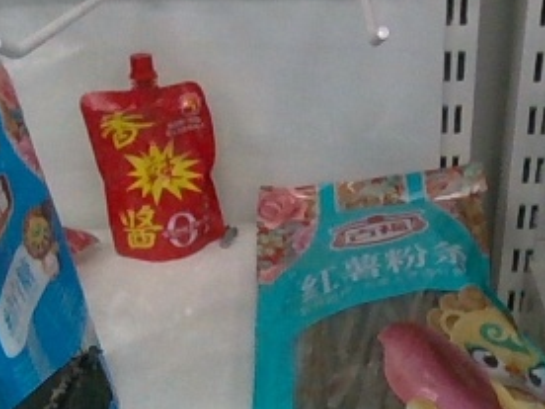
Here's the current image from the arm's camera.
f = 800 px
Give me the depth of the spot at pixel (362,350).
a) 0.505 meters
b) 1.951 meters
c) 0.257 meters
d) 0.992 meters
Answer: a
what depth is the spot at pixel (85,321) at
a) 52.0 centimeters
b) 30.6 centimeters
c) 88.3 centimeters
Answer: a
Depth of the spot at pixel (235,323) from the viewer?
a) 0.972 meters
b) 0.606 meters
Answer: b
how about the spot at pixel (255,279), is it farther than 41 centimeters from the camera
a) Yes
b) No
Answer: a
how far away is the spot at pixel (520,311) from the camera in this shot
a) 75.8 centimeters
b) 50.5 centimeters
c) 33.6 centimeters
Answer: a
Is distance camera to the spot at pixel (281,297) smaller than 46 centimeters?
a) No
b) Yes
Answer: a
